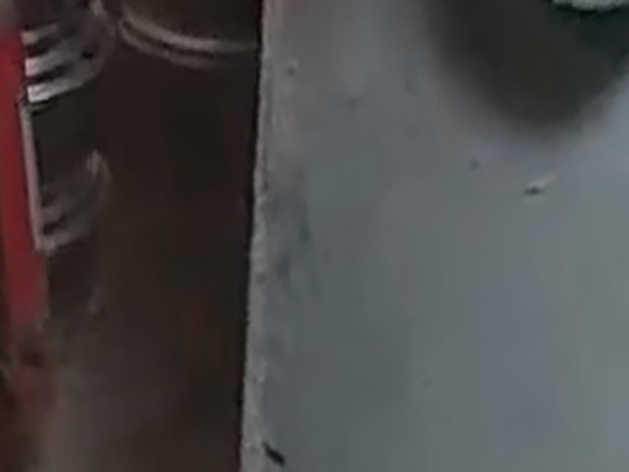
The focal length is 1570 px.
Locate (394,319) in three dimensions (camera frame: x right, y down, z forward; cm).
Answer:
(5.0, 5.2, 98.0)

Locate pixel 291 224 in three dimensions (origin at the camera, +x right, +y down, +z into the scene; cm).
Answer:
(-1.4, -0.7, 99.1)

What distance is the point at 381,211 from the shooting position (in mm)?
933

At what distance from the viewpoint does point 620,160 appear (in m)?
0.819

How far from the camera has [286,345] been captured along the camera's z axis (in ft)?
3.412

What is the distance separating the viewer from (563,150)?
84.0cm

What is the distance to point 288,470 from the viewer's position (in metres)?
1.083

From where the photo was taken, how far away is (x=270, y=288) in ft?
3.350

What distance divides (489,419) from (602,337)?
10.7 centimetres

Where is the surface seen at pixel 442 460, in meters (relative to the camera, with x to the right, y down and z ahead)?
(0.082, 0.143, 1.004)

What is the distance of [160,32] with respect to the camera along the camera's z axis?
2.524 meters

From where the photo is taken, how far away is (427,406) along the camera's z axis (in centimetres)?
99.6

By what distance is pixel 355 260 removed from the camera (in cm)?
97.8
